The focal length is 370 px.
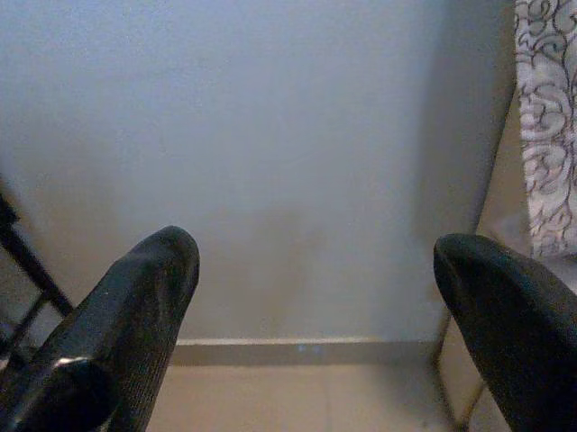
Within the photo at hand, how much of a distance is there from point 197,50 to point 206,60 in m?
0.015

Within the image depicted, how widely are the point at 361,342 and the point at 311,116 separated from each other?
562 millimetres

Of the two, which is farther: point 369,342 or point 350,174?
point 369,342

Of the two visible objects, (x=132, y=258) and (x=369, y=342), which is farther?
(x=369, y=342)

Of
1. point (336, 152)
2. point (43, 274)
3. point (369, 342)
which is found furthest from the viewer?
point (369, 342)

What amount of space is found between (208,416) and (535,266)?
0.900 m

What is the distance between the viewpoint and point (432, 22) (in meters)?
0.397

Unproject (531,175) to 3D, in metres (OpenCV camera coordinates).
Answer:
(0.196, -0.032, 0.294)

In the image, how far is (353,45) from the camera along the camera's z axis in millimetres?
417

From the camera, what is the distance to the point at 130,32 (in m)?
0.421

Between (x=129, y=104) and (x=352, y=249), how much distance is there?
0.408m

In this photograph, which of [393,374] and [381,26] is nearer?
[381,26]

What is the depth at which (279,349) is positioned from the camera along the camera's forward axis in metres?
0.855

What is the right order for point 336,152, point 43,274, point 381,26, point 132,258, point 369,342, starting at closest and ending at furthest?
1. point 132,258
2. point 381,26
3. point 336,152
4. point 43,274
5. point 369,342

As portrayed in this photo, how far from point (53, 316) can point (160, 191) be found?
1.222 feet

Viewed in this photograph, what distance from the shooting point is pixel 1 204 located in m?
0.571

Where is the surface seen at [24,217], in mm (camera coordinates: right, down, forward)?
(-449, 4, 617)

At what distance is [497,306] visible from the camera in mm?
76

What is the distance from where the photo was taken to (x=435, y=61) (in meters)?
0.423

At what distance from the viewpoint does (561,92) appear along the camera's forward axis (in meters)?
0.273

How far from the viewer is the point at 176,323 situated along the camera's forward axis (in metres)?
0.086

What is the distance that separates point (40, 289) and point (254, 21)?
0.600 m

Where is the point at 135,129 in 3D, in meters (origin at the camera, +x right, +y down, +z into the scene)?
(-0.210, -0.117, 0.499)
